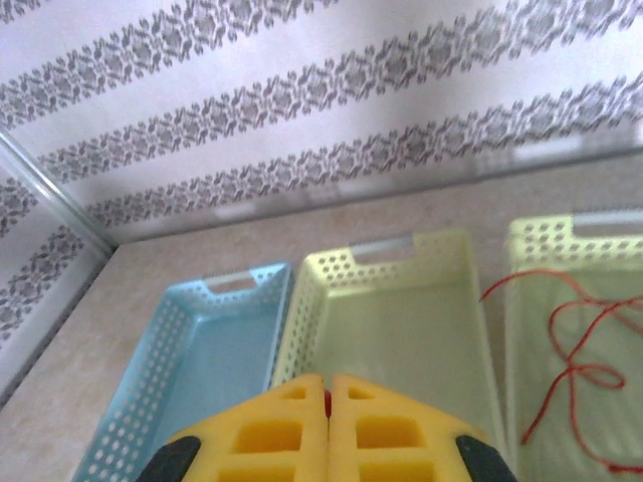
The spot at pixel (616,309) — depth, in cm? Digits only. 40.3
Say which is nearer to the lens: the spot at pixel (317,182) or the spot at pixel (592,125). spot at pixel (592,125)
Tell me how far into the scene the spot at pixel (104,176) sits, measured from the camera. Measure in cm. Digits only. 79.6
How far apart, point to point, are the spot at pixel (166,274) and the spot at pixel (149,42), in cm? Digits only. 40.2
In the actual world, the spot at pixel (317,182) is how far from the spot at pixel (616,309), in cm? Digits only. 47.4
